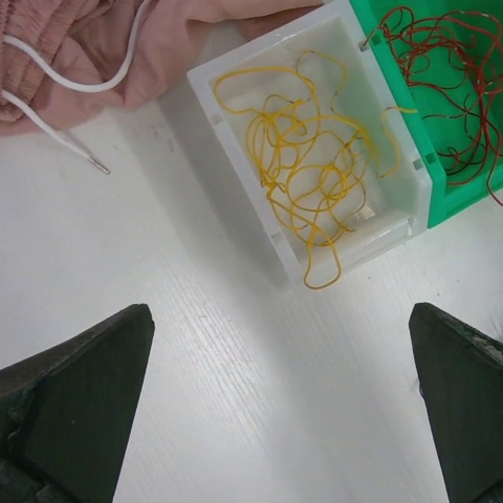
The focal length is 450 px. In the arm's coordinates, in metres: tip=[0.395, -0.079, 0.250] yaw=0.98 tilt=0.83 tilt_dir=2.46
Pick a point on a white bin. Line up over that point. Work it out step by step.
White bin: at (388, 220)
Where the gripper would land: (254, 258)
Offset right in the picture ≈ 0.106 m
Offset up in the picture ≈ 0.031 m
Picture right, in the arm's axes = (cos(yaw), sin(yaw)) = (cos(0.98), sin(0.98)) = (0.557, 0.830)
Picture up, in the arm's axes = (-sin(yaw), cos(yaw)) = (-0.830, 0.557)
Move = offset right × picture right + offset up × picture up = 0.106 × (0.557, 0.830) + 0.031 × (-0.830, 0.557) = (0.033, 0.105) m
Target = tip + move = (0.395, -0.079) + (0.033, 0.105) = (0.428, 0.026) m
Length of the move = √(0.033² + 0.105²) = 0.110 m
Lined up already (within 0.02 m)? 0.110 ≥ 0.02, so no
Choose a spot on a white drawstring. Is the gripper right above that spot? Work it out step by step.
White drawstring: at (85, 88)
Where the gripper would land: (254, 258)
Offset right in the picture ≈ -0.117 m
Offset up in the picture ≈ 0.124 m
Picture right, in the arm's axes = (cos(yaw), sin(yaw)) = (cos(0.98), sin(0.98)) = (0.557, 0.830)
Picture up, in the arm's axes = (-sin(yaw), cos(yaw)) = (-0.830, 0.557)
Move = offset right × picture right + offset up × picture up = -0.117 × (0.557, 0.830) + 0.124 × (-0.830, 0.557) = (-0.168, -0.028) m
Target = tip + move = (0.395, -0.079) + (-0.168, -0.028) = (0.227, -0.107) m
Length of the move = √((-0.168)² + (-0.028)²) = 0.170 m
Lined up (within 0.02 m)? 0.170 ≥ 0.02, so no
